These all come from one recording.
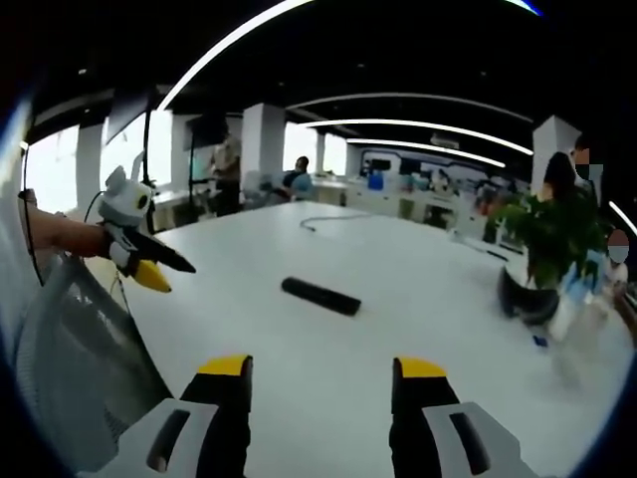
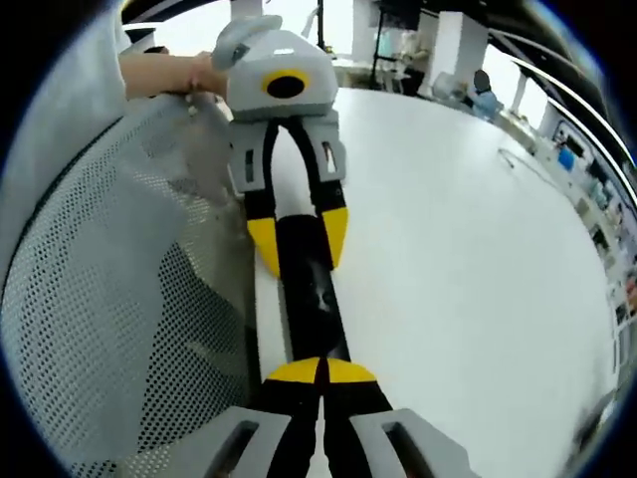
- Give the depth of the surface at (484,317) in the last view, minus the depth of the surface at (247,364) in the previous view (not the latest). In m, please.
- 0.07 m
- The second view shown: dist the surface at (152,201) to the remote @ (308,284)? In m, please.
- 0.18 m
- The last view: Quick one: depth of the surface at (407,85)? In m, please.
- 1.52 m
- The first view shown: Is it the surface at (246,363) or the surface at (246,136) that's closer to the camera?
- The surface at (246,363)
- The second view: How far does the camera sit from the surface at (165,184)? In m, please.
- 0.17 m
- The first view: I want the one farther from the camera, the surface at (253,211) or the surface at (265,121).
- The surface at (265,121)
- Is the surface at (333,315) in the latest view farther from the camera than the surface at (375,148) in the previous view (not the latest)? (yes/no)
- No
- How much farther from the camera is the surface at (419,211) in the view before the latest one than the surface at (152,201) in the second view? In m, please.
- 3.14 m
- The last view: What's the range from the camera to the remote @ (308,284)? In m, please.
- 0.15 m
